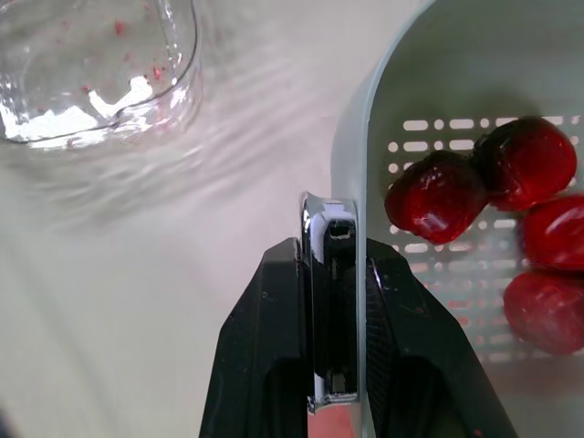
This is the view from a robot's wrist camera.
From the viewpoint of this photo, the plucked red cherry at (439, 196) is 5in away.
